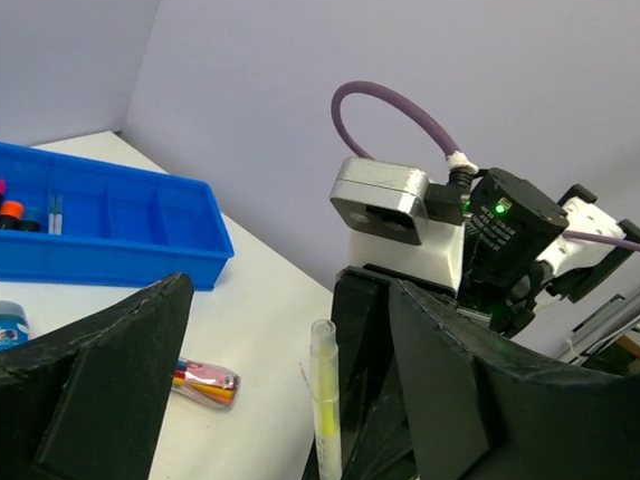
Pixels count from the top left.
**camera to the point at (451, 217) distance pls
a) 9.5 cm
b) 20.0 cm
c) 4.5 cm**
b)

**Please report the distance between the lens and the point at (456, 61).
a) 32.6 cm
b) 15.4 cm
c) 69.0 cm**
c)

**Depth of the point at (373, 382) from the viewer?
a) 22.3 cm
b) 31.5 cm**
a)

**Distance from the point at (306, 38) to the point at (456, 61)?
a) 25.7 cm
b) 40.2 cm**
a)

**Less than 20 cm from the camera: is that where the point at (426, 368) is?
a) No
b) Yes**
b)

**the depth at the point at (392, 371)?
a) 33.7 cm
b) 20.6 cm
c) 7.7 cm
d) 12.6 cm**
b)

